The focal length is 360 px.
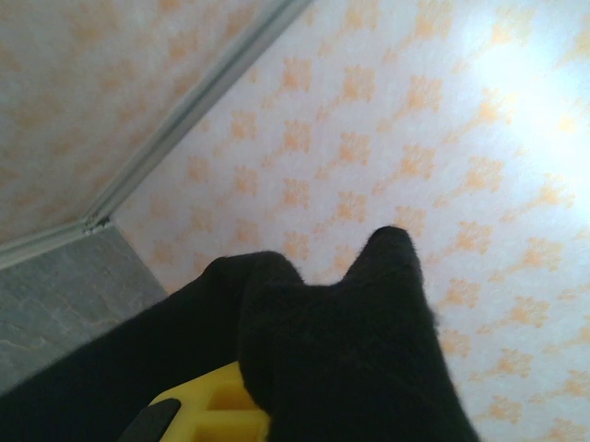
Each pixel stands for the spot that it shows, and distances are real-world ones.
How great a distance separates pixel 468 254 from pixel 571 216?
139 mm

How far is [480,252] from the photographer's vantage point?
0.543 m

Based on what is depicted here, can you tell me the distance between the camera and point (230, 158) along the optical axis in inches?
24.85

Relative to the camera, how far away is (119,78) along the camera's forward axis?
16.56 inches

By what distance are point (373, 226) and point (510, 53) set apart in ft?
0.967

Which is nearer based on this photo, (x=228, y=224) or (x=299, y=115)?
(x=299, y=115)

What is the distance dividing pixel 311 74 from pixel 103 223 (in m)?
0.499

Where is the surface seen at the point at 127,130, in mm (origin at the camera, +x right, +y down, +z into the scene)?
(-247, -139, 547)

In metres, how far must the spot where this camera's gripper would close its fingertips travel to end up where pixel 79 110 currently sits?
0.442

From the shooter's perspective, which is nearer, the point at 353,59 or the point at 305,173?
the point at 353,59

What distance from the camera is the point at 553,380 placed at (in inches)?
22.13

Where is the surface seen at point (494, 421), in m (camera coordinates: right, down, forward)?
(0.348, 0.341, 0.612)

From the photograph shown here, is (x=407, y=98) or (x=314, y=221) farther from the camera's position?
(x=314, y=221)

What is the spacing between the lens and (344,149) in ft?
1.849

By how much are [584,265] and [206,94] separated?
0.610 metres

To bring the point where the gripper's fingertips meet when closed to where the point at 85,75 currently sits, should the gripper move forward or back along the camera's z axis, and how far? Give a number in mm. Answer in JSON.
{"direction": "forward", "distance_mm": 281}

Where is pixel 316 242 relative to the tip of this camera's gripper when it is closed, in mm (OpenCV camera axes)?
(44, 1, 531)

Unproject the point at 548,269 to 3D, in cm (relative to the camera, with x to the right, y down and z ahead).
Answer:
(37.4, 6.9, 52.0)

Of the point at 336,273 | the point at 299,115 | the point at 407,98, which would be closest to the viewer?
the point at 407,98

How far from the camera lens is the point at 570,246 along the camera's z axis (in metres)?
0.504

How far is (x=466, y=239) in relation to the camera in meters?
0.545

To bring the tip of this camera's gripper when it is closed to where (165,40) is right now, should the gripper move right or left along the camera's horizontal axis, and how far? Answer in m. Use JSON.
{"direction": "left", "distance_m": 0.145}

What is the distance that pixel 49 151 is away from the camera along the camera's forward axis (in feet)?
1.488

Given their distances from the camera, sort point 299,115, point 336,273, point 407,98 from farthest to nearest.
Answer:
point 336,273, point 299,115, point 407,98

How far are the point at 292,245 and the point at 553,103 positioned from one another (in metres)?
0.426

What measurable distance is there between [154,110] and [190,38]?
0.143 meters

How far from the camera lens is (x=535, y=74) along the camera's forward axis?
46.0cm
